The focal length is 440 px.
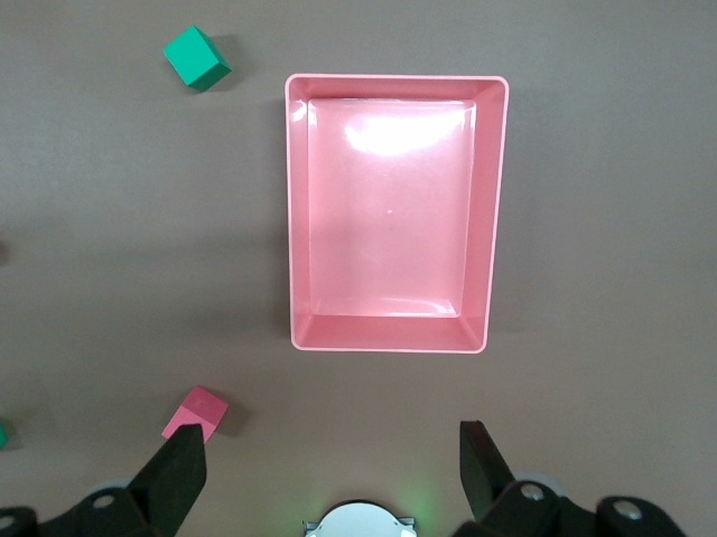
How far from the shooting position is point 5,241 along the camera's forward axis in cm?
61.4

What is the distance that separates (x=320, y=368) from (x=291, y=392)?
6.1 centimetres

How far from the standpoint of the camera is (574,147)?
0.564 meters

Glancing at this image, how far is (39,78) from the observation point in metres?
0.558

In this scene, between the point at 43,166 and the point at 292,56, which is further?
the point at 43,166

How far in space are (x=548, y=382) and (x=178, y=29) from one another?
27.74 inches

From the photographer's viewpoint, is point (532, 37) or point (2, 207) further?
point (2, 207)

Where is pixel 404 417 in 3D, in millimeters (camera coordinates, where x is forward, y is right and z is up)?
(671, 68, -229)

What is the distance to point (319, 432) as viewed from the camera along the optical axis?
26.83 inches

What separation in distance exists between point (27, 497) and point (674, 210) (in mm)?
1102

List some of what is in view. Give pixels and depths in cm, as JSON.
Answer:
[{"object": "pink bin", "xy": [297, 213], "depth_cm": 53.0}]

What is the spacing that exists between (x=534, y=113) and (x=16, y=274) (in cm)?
76.0

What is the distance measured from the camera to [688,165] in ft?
1.856

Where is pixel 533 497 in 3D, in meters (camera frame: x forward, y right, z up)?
(0.100, 0.040, -0.053)

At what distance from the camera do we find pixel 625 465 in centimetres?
68.5

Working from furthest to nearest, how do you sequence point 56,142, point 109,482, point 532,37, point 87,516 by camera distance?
point 109,482, point 56,142, point 532,37, point 87,516

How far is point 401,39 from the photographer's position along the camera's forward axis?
537mm

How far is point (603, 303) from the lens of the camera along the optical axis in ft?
2.024
